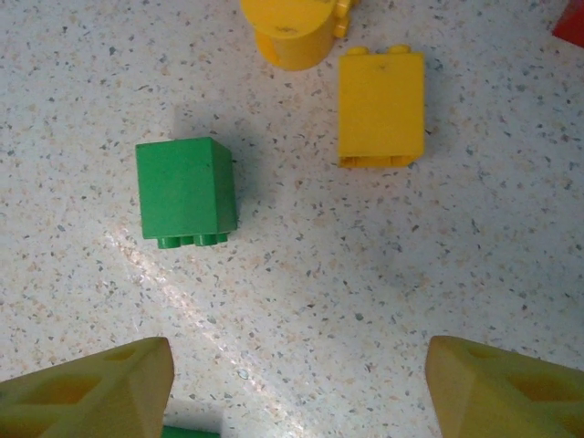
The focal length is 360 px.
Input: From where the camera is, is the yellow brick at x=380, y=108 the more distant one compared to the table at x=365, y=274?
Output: no
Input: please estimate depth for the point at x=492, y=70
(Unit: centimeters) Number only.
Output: 15.8
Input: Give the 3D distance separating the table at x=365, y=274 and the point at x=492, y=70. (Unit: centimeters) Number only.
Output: 10.8
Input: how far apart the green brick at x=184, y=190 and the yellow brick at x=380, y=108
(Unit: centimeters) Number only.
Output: 8.1
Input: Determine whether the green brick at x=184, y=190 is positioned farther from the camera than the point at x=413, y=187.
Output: no
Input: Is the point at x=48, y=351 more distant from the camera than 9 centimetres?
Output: yes
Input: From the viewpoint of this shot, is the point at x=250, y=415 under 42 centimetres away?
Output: yes
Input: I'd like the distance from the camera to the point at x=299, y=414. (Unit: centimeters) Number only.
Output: 17.0
